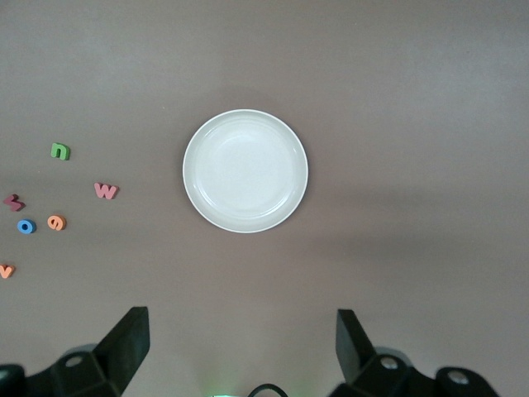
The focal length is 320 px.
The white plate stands 0.8 inches high.
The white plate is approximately 7.8 inches in width.
